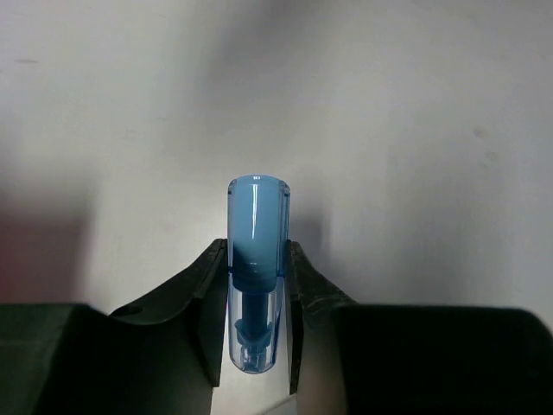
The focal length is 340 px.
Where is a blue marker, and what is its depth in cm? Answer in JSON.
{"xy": [257, 198], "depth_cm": 13.6}
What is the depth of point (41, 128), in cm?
25.2
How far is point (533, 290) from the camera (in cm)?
18.3
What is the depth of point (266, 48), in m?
0.23
